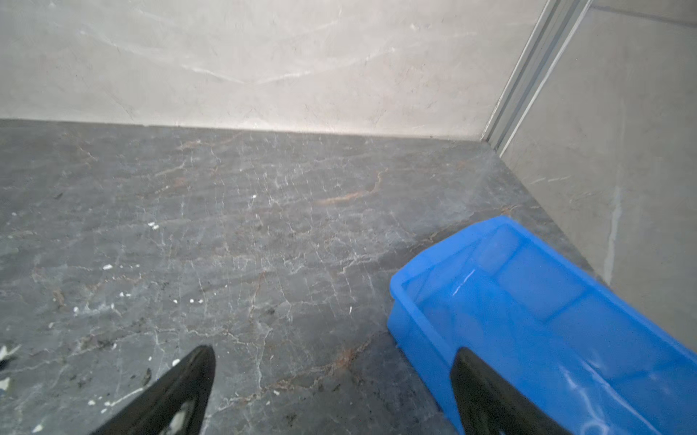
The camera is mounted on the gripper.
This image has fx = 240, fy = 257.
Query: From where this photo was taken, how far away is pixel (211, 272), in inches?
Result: Approx. 8.9 inches.
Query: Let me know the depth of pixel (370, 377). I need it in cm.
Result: Approx. 17.7 centimeters.
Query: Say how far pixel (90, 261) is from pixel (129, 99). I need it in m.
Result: Approx. 0.294 meters.
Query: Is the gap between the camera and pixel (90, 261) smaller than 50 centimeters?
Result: Yes.
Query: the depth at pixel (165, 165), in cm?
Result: Approx. 32.9 centimeters.
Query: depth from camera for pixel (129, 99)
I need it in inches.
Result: Approx. 15.5 inches.
